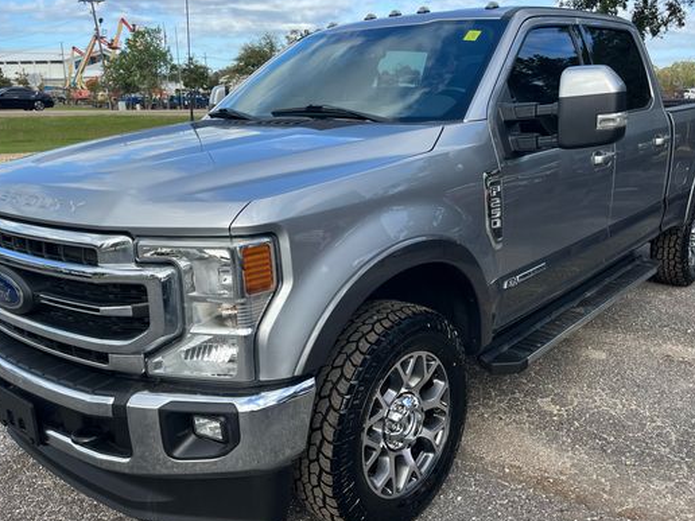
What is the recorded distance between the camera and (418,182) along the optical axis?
8.32 feet

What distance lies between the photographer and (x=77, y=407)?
6.95 feet

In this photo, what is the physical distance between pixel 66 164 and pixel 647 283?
186 inches

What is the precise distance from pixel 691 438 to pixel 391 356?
178cm

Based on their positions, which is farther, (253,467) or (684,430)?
(684,430)

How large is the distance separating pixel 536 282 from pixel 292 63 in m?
1.77

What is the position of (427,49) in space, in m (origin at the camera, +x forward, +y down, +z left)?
(3.34, -1.01, -0.38)

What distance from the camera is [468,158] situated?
2.76m

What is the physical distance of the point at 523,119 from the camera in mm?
3130

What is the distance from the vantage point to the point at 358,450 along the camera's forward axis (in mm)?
2324

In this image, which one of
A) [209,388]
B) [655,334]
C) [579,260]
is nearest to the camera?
[209,388]

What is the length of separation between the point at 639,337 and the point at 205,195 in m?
3.48

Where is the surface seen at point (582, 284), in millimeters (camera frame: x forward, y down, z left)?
(4128, 143, -1390)

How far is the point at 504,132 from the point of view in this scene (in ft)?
9.81

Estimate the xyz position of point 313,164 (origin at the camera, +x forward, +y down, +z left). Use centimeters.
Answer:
(237, -33, 12)

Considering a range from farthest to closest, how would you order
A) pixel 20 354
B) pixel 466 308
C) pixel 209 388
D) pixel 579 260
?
pixel 579 260 → pixel 466 308 → pixel 20 354 → pixel 209 388

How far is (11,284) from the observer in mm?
2307

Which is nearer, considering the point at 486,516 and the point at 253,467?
the point at 253,467

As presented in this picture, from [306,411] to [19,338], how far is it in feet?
3.64

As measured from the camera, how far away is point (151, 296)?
2.01 m

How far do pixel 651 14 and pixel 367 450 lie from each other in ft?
62.6

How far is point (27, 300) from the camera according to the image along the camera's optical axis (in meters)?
2.28

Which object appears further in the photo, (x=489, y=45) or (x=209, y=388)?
(x=489, y=45)
